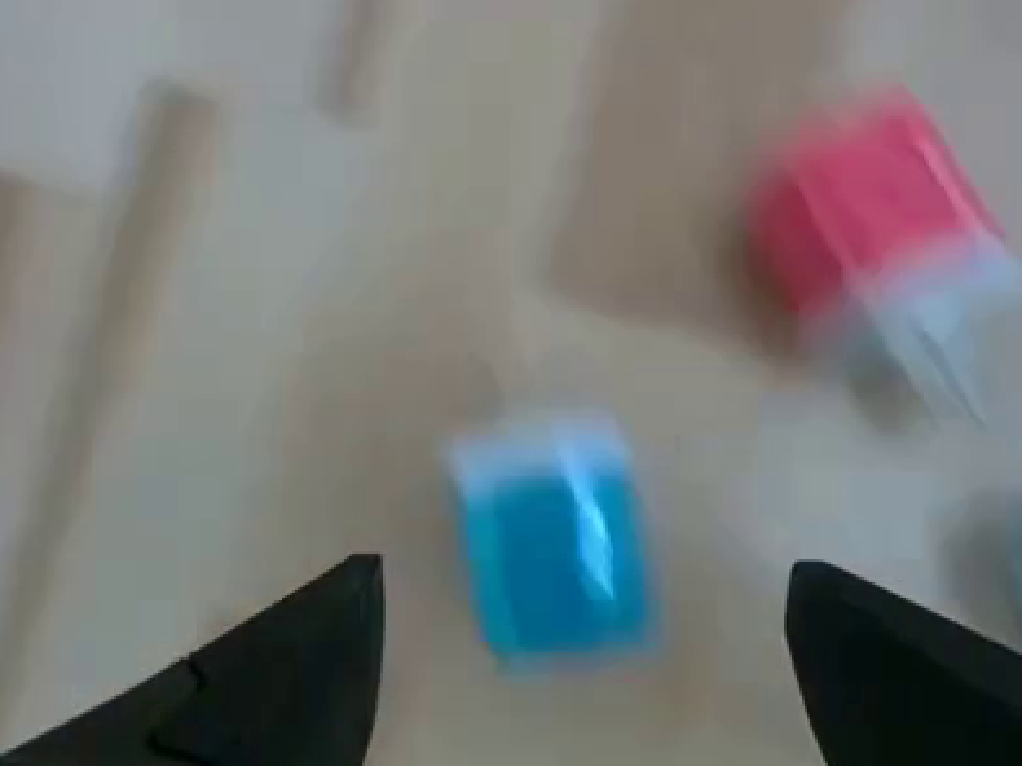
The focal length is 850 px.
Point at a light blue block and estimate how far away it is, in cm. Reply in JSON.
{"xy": [552, 542], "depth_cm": 12.9}
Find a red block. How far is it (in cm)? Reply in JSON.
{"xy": [873, 218], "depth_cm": 12.9}
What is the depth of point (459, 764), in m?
0.156
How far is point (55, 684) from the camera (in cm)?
16.4
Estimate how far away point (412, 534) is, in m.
0.161
